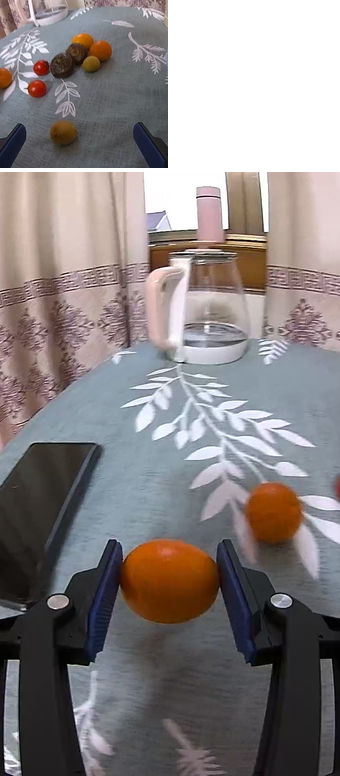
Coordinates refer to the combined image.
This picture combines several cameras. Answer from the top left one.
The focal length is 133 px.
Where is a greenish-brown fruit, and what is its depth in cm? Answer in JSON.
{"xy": [62, 133], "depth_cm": 12.7}
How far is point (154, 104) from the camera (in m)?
0.148
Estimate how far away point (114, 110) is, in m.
0.156
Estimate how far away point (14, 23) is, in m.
0.752
